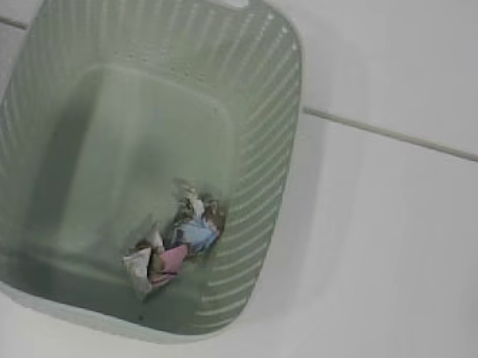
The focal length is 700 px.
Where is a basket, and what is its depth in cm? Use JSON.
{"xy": [139, 149], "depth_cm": 46.7}
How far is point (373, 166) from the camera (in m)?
0.501
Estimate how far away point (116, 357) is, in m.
0.427
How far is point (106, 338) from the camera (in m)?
0.429
